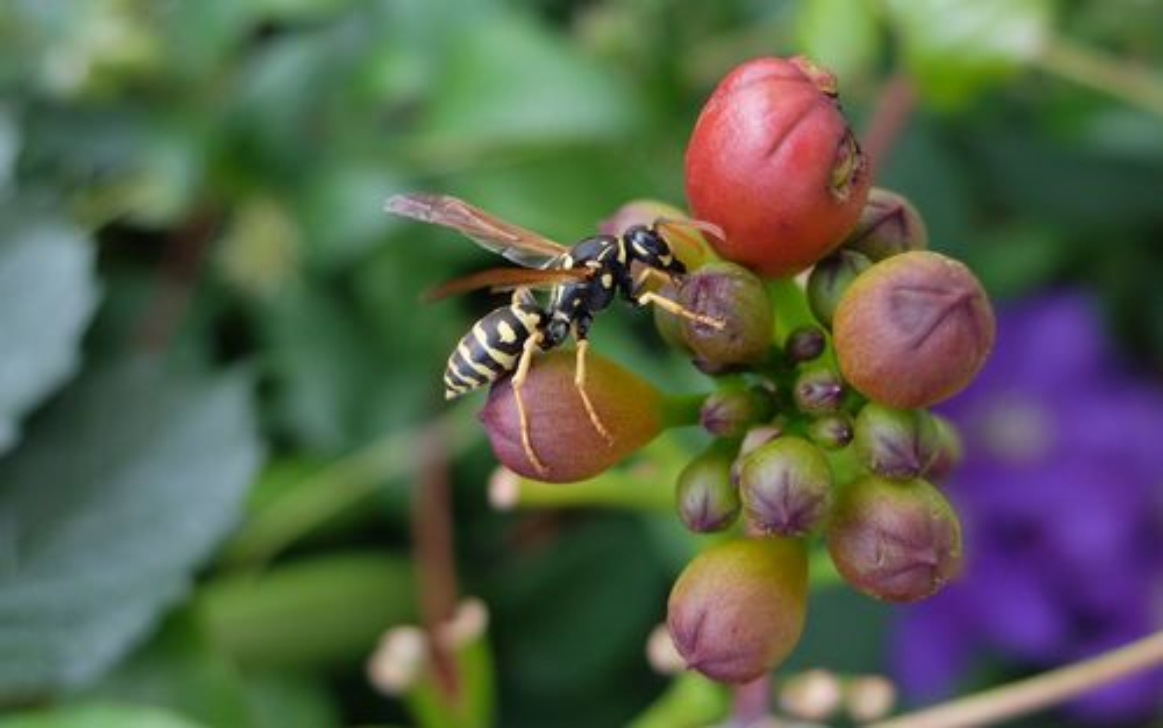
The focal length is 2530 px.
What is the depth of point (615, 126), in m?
0.242
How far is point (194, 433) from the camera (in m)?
0.228
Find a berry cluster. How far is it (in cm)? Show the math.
Location: (785, 375)
Opposite edges: (761, 673), (803, 59)
Size in the image = √((803 - 761)² + (673 - 59)²) = 615 px
Actual size ≈ 3.7 cm
Distance from the camera = focal length · actual size / size in the image = 2530 · 3.7 / 615 = 15.2 cm
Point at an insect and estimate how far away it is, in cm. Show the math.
Location: (566, 303)
Opposite edges: (429, 296), (722, 233)
Size in the image = √((722 - 429)² + (296 - 233)²) = 300 px
Actual size ≈ 1.9 cm
Distance from the camera = focal length · actual size / size in the image = 2530 · 1.9 / 300 = 16.0 cm
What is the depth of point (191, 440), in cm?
22.7
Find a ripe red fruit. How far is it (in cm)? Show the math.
Location: (775, 166)
Opposite edges: (766, 59), (785, 273)
Size in the image = √((785 - 766)² + (273 - 59)²) = 215 px
Actual size ≈ 1.3 cm
Distance from the camera = focal length · actual size / size in the image = 2530 · 1.3 / 215 = 15.3 cm
